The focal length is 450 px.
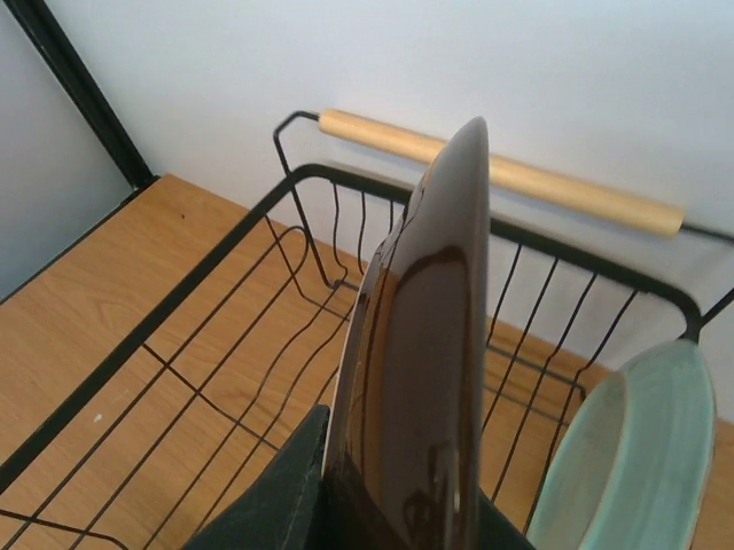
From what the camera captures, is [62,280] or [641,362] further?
[62,280]

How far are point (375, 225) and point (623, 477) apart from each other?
30.0 cm

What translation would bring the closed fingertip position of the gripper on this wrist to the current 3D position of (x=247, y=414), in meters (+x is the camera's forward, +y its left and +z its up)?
(0.319, 0.112, -0.099)

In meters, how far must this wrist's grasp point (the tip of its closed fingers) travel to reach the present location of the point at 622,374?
0.221

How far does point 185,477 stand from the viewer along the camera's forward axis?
1.267 ft

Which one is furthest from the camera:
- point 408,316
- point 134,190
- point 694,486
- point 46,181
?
point 134,190

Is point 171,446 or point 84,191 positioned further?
point 84,191

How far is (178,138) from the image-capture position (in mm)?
547

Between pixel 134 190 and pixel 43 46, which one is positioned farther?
pixel 134 190

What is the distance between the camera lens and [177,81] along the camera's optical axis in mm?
458

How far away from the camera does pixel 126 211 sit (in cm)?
60.4

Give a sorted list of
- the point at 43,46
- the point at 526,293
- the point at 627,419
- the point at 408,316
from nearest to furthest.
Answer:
the point at 408,316 → the point at 627,419 → the point at 526,293 → the point at 43,46

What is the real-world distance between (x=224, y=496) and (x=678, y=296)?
371 mm

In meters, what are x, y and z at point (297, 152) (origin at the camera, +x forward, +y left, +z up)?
(0.429, 0.066, 0.115)

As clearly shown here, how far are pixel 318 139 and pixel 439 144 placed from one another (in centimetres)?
13.1

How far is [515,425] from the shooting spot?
381 millimetres

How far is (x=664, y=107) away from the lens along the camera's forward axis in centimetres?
22.6

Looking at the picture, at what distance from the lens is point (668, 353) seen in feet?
0.792

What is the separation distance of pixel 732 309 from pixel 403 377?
0.328 m

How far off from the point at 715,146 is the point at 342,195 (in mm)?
293

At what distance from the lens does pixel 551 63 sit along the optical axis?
0.793 ft

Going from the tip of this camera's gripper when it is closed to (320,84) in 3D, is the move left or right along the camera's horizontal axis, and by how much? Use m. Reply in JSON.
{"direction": "left", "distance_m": 0.037}

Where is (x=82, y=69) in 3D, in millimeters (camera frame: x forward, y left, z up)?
(547, 351, 251)

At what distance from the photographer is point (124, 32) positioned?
17.54 inches

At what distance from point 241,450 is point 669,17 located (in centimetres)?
41.6

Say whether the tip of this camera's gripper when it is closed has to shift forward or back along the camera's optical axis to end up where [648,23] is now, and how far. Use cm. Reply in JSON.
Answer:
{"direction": "forward", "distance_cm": 10.9}

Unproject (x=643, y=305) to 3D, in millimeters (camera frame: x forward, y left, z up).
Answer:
(322, -201, -24)
